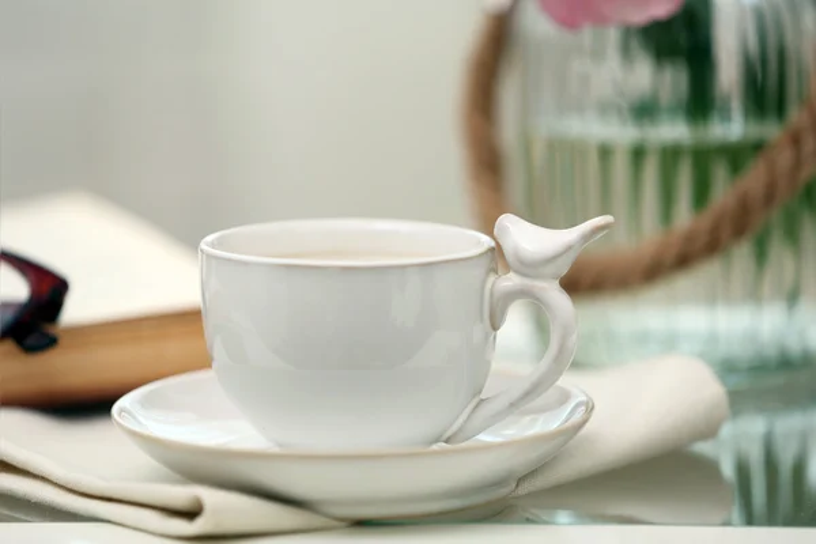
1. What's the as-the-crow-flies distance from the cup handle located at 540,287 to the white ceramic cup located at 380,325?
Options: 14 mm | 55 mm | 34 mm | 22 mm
55 mm
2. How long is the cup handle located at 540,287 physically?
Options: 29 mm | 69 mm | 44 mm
69 mm
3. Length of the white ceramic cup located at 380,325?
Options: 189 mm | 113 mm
113 mm
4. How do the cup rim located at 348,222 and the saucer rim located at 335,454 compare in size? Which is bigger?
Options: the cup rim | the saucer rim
the saucer rim
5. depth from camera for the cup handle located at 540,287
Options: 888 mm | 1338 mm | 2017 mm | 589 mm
589 mm
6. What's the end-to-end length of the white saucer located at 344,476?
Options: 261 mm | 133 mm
133 mm
